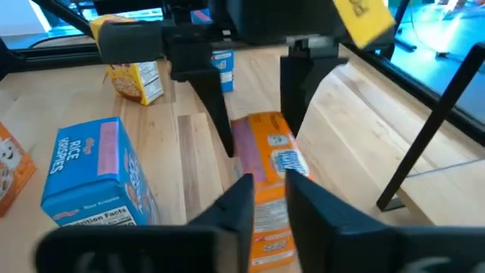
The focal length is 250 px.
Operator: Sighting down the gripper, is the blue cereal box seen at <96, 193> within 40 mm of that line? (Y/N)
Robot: N
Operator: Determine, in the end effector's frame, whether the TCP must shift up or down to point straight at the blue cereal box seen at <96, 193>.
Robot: down
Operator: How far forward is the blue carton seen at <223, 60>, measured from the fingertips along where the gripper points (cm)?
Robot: 31.8 cm
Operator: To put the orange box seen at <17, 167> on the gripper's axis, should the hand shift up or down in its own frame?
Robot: down
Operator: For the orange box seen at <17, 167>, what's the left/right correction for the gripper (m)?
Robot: left 0.271 m
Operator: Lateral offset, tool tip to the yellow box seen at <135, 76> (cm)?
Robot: left 18.1 cm
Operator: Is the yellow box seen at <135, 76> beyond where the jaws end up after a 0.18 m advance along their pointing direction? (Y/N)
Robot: Y
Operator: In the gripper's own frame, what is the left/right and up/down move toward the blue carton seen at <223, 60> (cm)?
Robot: left 5.0 cm, up 3.2 cm
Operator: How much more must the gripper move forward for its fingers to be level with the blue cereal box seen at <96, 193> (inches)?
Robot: 0.9 in
